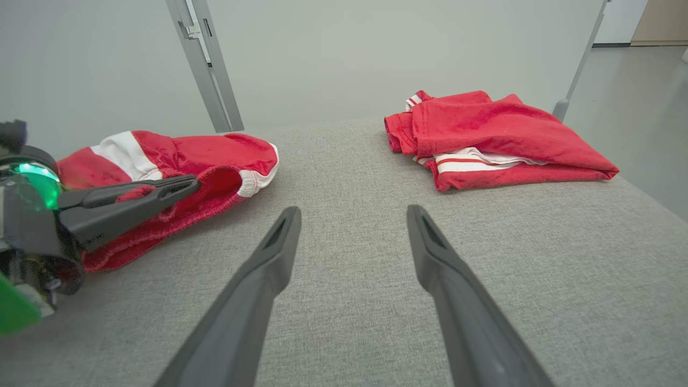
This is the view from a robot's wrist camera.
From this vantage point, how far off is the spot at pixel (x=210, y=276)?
19.2 centimeters
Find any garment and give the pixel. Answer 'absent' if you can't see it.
(x=177, y=152)
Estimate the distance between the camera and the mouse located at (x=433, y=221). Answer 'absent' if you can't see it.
absent
